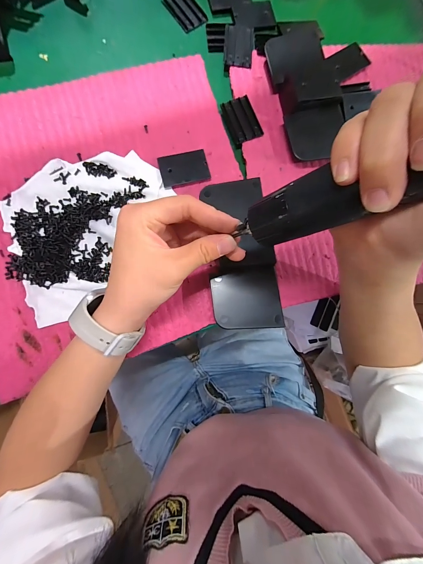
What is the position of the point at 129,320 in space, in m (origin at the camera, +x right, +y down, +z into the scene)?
(-0.065, 0.031, 0.197)

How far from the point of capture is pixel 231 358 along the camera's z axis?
467mm

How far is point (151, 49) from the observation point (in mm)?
314

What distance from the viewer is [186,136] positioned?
0.295 meters

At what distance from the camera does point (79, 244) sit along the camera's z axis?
27.3 cm

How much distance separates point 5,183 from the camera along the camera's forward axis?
0.902 feet

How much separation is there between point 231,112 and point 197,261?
219 mm

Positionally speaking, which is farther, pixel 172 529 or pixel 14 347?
pixel 14 347

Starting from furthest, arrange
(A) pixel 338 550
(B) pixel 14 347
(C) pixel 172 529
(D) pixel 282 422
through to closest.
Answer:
(D) pixel 282 422
(B) pixel 14 347
(C) pixel 172 529
(A) pixel 338 550

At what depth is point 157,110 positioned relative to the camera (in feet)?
0.971

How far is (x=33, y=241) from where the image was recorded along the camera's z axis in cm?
26.5

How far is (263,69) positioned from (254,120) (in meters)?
0.075

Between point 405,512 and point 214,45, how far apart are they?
502 millimetres

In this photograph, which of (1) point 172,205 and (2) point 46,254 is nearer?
(1) point 172,205

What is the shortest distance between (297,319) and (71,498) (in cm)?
84.1

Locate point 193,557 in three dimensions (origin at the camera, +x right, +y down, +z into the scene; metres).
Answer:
(-0.013, 0.205, 0.184)

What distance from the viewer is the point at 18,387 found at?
257 millimetres

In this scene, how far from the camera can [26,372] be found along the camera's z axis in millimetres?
259

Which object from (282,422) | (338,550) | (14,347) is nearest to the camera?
(338,550)

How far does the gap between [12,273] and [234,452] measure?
308 millimetres

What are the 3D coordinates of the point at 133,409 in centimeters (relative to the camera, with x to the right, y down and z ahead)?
(-15.2, 24.8, 48.2)

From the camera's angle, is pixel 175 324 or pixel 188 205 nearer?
pixel 188 205

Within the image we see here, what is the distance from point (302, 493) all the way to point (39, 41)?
553 mm
